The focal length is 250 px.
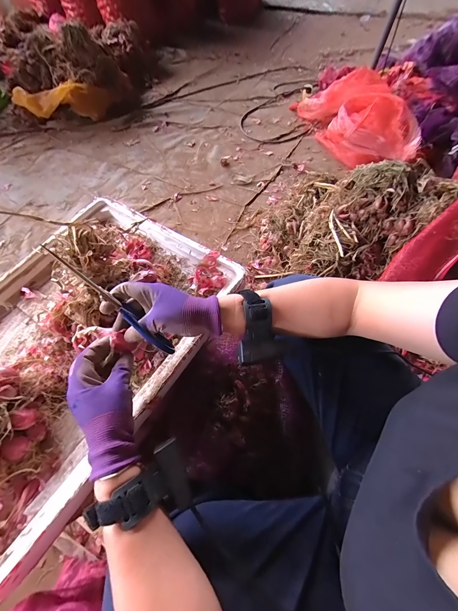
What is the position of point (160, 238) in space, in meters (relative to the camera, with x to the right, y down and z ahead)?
(-0.153, -0.149, 0.558)

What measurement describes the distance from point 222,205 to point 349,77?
112.9cm

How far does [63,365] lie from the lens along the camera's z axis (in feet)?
1.339

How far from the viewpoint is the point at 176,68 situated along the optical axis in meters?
1.913

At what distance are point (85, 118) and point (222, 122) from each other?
79.3 centimetres

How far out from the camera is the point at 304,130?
1.506 m

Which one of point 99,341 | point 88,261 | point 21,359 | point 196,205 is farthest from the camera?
point 196,205

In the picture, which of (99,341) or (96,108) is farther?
(96,108)

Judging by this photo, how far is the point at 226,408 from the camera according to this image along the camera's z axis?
0.540 metres

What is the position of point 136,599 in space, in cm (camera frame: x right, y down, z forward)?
(-7.8, 24.7, 21.1)

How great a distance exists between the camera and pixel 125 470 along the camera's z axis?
259 millimetres

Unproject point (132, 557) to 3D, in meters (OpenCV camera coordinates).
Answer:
(-0.086, 0.224, 0.224)

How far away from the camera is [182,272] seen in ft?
1.740

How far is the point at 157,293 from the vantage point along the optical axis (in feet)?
1.084

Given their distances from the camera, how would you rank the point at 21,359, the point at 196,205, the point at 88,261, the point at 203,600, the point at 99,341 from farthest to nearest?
the point at 196,205
the point at 21,359
the point at 88,261
the point at 99,341
the point at 203,600

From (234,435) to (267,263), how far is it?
62.8 centimetres

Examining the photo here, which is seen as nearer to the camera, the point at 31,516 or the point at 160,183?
the point at 31,516

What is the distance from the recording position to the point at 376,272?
0.809 m

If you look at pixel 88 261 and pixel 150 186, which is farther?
pixel 150 186

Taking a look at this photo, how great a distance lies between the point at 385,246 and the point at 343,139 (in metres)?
0.853

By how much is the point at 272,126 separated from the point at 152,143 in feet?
2.271

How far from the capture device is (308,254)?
32.59 inches

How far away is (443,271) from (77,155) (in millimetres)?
1662
